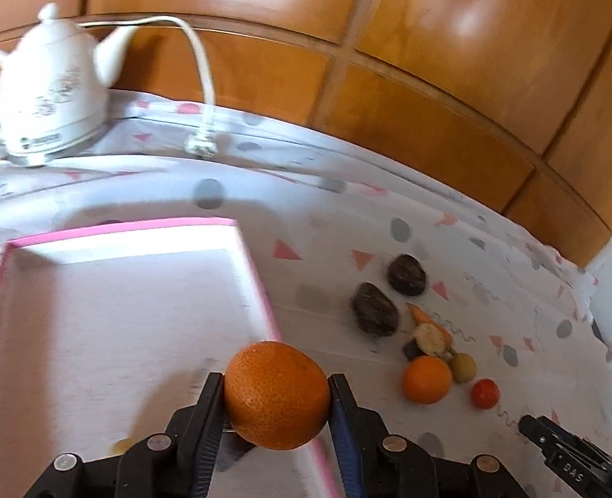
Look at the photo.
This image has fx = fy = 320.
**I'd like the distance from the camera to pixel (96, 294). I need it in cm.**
19.0 centimetres or so.

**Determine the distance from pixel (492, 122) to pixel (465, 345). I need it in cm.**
It comes to 35.5 centimetres.

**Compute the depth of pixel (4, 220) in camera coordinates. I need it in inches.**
I'd estimate 7.9 inches.

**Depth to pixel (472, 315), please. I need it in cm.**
It's about 33.0 centimetres away.

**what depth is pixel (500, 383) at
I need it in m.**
It's roughly 0.272 metres from the lens.

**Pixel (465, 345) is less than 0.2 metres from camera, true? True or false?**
false

